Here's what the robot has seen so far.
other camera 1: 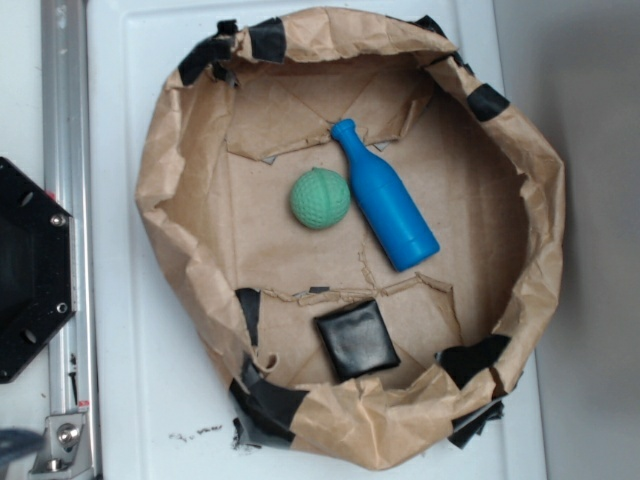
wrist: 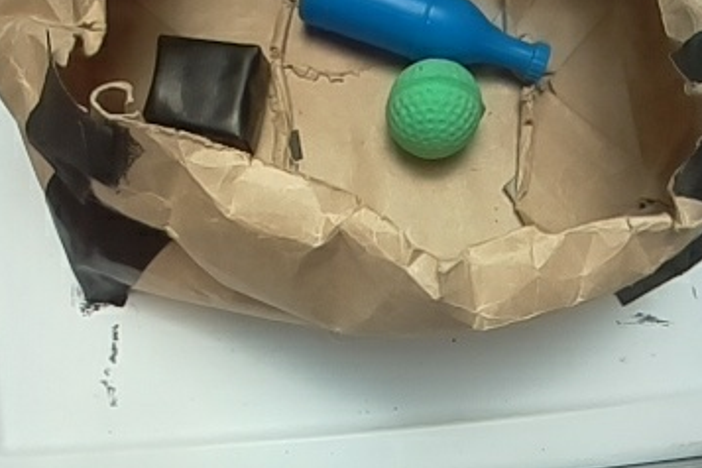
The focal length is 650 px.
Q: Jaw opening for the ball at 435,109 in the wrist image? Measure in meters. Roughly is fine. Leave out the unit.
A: 0.04
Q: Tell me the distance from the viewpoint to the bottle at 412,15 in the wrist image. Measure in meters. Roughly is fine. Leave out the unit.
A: 0.27
